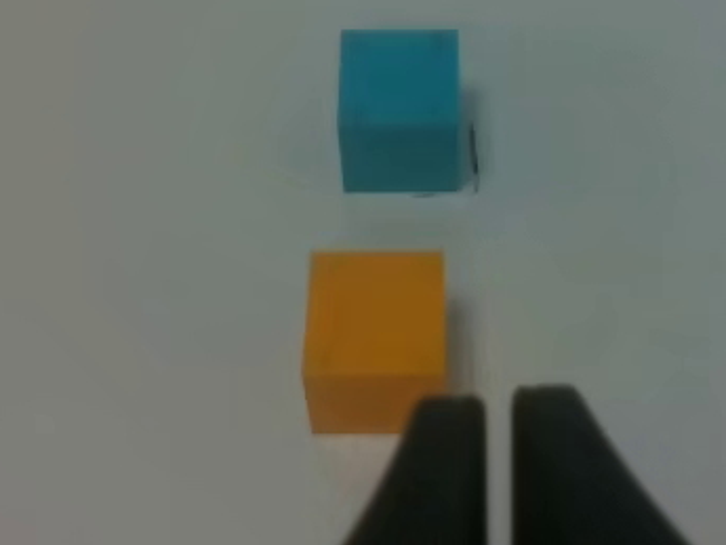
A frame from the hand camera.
In the actual world, the orange cube at pixel x=373, y=339 is how far from the blue cube at pixel x=400, y=110 in cm?
=> Roughly 8.4 cm
Find the depth of the orange cube at pixel x=373, y=339. Answer in cm.
=> Roughly 36.5 cm
Would you mind estimating how wide the orange cube at pixel x=373, y=339 is in cm?
=> Roughly 4.1 cm
